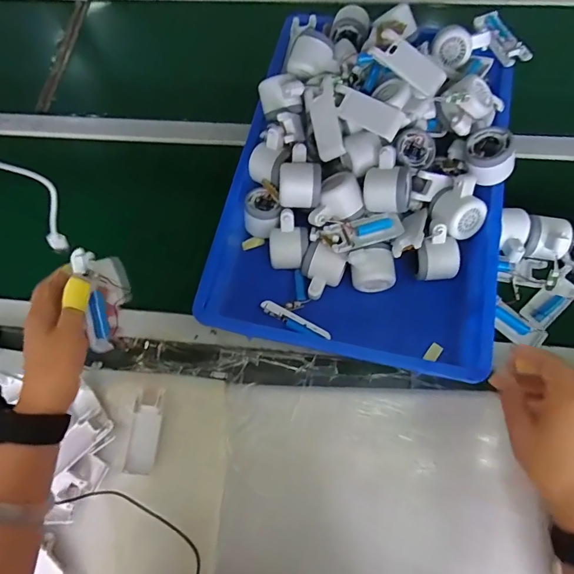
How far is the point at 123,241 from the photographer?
719mm

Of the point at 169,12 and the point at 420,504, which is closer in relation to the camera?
the point at 420,504

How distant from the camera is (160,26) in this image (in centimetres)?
83.6

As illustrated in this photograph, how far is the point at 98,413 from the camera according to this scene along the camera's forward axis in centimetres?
53.4

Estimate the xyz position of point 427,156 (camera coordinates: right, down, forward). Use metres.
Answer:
(0.191, -0.177, 0.559)

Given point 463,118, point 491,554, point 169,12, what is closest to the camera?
point 491,554

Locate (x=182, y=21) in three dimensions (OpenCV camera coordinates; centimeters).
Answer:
(-21.2, -53.7, 83.5)

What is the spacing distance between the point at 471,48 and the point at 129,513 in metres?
0.83

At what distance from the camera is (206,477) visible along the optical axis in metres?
0.52

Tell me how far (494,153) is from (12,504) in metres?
0.63

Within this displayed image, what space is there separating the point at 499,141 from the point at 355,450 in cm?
44.4

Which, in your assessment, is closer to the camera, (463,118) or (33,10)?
(463,118)

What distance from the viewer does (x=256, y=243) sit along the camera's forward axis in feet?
2.04

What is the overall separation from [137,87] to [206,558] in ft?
2.76

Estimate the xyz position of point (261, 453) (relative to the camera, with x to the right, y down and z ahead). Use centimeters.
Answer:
(-3.3, 21.4, 53.1)

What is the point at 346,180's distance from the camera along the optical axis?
0.54 metres

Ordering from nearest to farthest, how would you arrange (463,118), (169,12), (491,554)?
(491,554) < (463,118) < (169,12)

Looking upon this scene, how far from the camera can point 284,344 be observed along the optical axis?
1.881 feet

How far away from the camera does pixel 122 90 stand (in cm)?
84.7

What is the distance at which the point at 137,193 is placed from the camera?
71.5 cm

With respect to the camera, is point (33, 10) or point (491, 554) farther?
point (33, 10)

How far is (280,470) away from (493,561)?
0.27m

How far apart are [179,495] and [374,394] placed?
0.28 metres
